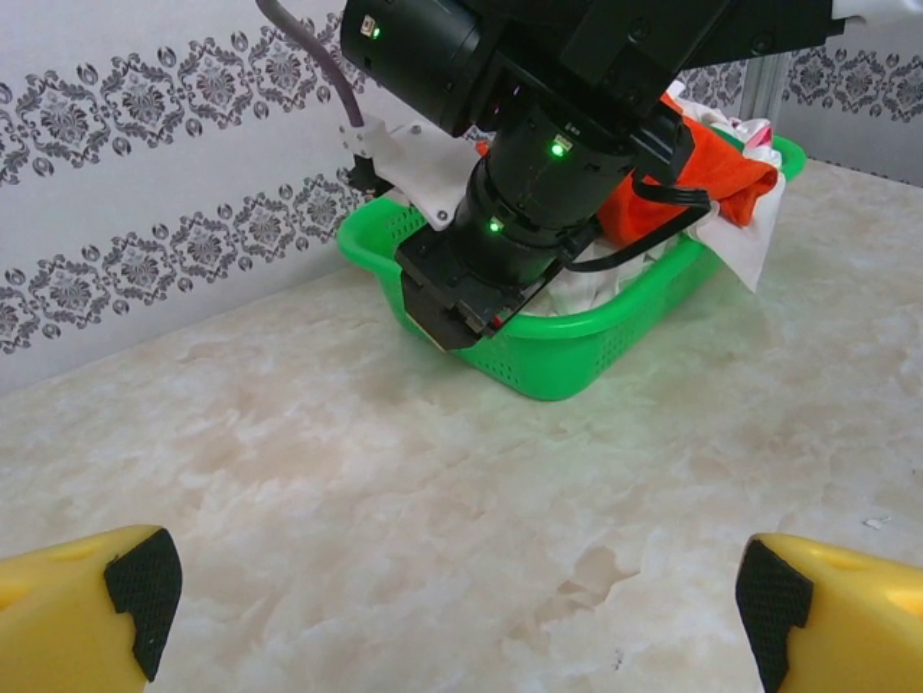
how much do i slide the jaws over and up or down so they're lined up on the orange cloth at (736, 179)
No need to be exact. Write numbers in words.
right: one hundred eighty-three millimetres, then up: eleven millimetres
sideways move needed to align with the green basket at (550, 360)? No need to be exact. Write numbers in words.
right: sixty-four millimetres
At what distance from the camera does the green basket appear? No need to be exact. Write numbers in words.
three hundred eighty-five millimetres
